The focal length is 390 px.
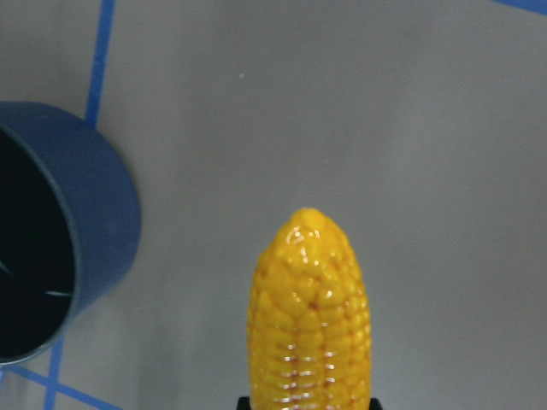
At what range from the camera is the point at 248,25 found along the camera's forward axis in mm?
258

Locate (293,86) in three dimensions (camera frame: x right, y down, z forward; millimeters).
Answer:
(13, -78, 262)

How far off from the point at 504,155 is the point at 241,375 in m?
0.254

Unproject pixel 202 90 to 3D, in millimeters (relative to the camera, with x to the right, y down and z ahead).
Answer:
(-50, -78, 274)

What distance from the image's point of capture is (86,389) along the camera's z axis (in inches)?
13.99

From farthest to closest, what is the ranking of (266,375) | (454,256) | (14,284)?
(14,284), (454,256), (266,375)

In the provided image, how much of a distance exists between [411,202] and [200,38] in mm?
180

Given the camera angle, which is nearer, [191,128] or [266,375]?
[266,375]

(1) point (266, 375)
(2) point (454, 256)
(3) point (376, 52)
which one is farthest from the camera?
(2) point (454, 256)

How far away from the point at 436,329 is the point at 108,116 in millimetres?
284

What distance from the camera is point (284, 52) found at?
0.846 feet

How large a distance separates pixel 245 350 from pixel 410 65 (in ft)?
0.794

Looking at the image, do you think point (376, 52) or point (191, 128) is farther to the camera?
point (191, 128)

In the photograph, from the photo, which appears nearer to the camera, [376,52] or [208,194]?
[376,52]

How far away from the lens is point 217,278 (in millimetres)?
306

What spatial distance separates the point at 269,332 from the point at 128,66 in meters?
0.223

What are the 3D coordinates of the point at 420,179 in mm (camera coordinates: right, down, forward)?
(97, -16, 260)

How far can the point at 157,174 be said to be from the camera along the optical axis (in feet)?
0.968

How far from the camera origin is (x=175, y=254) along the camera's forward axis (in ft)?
1.011

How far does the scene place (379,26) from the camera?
24.4cm

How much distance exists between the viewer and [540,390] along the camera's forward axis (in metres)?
0.279

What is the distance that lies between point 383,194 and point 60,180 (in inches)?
7.76

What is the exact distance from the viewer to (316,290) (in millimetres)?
140
